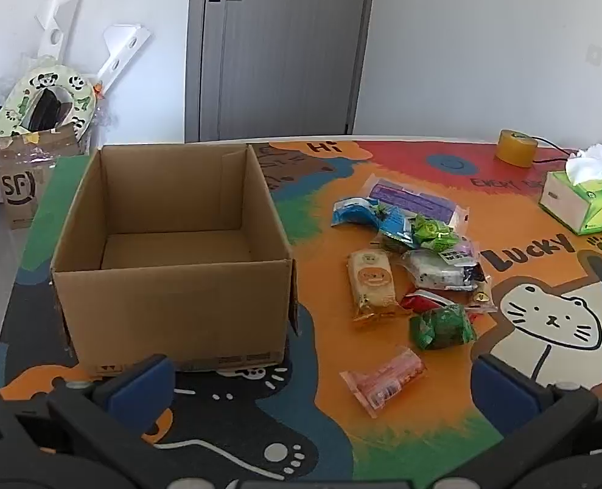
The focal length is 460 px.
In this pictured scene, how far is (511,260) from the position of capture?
0.49m

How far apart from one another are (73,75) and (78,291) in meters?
1.53

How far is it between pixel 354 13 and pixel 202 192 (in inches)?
75.75

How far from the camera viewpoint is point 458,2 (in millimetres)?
1392

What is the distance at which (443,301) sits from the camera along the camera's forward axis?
386mm

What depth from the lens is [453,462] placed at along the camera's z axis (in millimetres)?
267

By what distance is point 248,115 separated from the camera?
2126 millimetres

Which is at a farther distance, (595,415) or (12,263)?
(12,263)

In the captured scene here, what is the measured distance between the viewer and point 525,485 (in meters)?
0.06

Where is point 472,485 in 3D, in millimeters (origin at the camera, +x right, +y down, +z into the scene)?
(26, 37, 59)

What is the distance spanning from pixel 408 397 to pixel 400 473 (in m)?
0.07

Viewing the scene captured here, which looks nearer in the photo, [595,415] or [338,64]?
[595,415]

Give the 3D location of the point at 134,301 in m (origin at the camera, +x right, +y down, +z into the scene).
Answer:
(-0.101, 0.034, 0.261)

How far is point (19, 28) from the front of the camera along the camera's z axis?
1509 mm

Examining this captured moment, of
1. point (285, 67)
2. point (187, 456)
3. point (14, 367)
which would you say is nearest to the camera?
point (187, 456)

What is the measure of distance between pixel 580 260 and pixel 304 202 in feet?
1.20

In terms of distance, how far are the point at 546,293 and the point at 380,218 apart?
204 millimetres

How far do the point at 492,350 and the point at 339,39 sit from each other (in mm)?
2014

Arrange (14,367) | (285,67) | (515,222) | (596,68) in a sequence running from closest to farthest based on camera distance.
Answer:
(14,367) → (515,222) → (596,68) → (285,67)

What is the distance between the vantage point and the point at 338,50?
2.08 metres

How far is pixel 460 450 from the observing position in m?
0.28

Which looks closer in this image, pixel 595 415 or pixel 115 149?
pixel 595 415

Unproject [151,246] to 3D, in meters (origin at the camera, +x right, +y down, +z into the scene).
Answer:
(-0.148, 0.001, 0.431)
